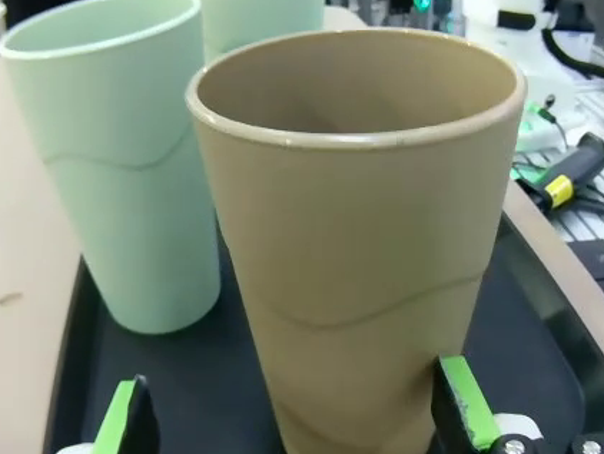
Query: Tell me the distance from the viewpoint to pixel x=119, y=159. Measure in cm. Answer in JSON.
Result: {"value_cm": 19.1}
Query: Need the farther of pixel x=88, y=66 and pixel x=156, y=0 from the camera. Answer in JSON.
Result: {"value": "pixel x=156, y=0"}
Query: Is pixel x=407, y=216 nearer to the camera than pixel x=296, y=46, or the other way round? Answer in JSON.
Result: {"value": "pixel x=407, y=216"}
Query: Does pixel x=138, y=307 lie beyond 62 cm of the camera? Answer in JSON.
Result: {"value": false}
